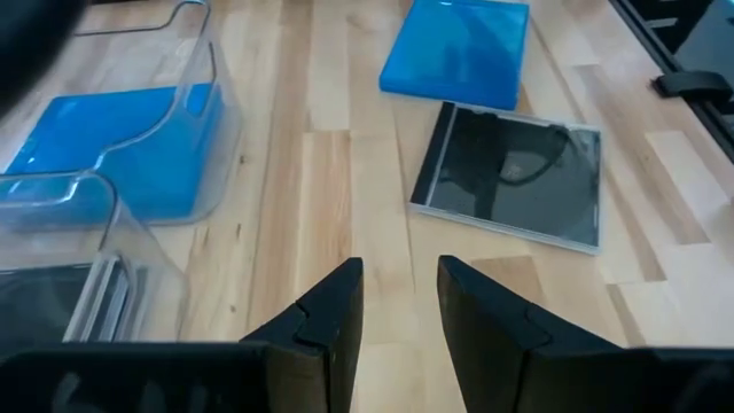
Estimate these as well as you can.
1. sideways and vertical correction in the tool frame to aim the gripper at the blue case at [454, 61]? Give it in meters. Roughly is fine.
Right by 0.08 m and up by 0.07 m.
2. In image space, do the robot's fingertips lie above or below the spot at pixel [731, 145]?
Below.
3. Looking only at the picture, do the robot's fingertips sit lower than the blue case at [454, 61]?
Yes.
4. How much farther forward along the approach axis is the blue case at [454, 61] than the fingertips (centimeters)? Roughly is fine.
34 cm.
